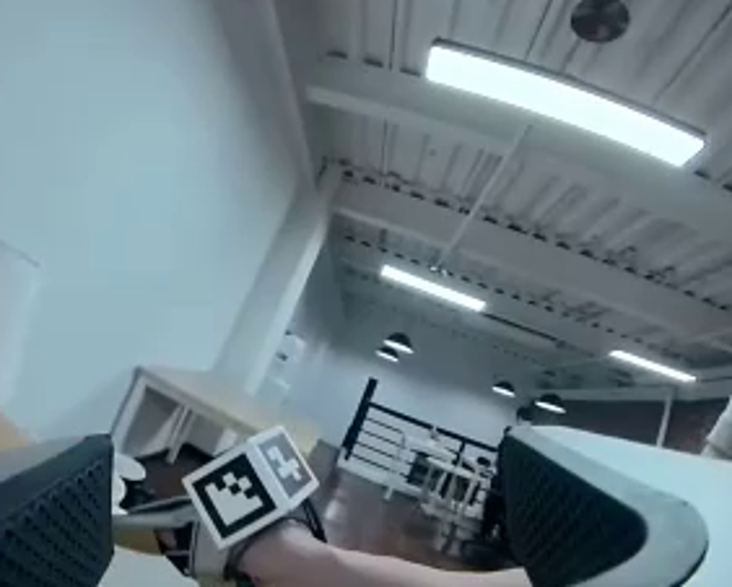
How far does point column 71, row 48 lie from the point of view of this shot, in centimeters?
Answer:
80.5
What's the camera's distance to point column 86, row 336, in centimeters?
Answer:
137.6
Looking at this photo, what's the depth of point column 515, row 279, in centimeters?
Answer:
424.5
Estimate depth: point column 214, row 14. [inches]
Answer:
52.5
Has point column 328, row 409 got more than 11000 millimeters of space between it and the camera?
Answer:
No.
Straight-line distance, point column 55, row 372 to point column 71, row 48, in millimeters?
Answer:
1200
